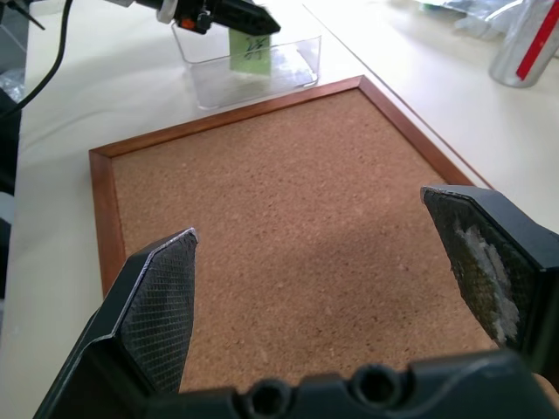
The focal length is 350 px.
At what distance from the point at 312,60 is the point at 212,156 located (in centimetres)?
18.4

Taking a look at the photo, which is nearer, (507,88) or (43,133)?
(43,133)

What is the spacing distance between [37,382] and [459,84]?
49.0 cm

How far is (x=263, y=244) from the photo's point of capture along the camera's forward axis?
0.844 ft

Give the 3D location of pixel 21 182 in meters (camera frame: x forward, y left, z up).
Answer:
(0.298, 0.226, 0.024)

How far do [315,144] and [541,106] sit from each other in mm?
277

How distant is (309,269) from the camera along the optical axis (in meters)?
0.245

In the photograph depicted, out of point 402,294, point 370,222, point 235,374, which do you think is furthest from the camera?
point 370,222

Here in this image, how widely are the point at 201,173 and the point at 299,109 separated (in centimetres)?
12.9

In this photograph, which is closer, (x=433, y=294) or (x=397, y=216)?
(x=433, y=294)

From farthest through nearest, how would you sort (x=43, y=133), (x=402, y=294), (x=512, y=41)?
(x=512, y=41), (x=43, y=133), (x=402, y=294)

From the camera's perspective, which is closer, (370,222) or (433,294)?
(433,294)

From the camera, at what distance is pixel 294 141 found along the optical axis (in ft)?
1.074

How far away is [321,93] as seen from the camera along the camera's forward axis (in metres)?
0.375

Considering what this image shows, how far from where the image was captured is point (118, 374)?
0.061m

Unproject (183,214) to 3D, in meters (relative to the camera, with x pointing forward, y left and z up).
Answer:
(0.273, 0.074, -0.004)

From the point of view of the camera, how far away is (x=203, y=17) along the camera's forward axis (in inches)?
12.17

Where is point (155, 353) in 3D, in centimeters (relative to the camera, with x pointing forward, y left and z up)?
(6.9, 2.4, -2.9)

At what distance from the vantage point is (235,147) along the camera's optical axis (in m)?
0.321

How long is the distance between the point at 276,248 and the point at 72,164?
0.209 metres

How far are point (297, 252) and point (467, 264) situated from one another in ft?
0.583

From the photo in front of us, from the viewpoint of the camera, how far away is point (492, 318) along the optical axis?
0.072m

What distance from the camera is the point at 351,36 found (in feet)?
1.549
